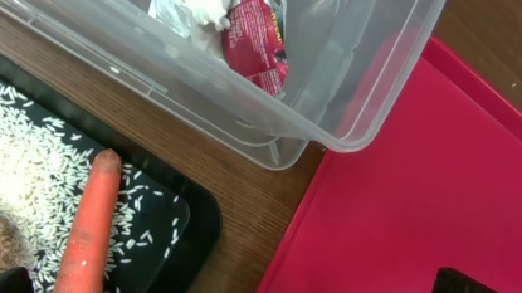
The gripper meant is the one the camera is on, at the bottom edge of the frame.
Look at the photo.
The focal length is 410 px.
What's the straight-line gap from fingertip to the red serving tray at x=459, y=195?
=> 34.3 centimetres
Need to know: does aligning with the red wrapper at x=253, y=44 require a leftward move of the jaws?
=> nope
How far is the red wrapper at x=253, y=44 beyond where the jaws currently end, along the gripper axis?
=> 17.9 centimetres
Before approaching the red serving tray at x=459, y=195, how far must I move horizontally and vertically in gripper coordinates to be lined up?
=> right: 20.4 centimetres / down: 13.2 centimetres
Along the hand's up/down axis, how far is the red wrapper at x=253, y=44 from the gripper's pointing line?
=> up: 1.7 centimetres
